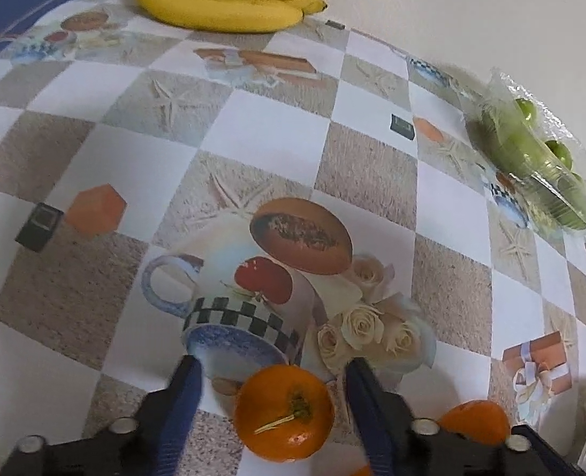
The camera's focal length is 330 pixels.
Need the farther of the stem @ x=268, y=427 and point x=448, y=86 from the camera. Point x=448, y=86
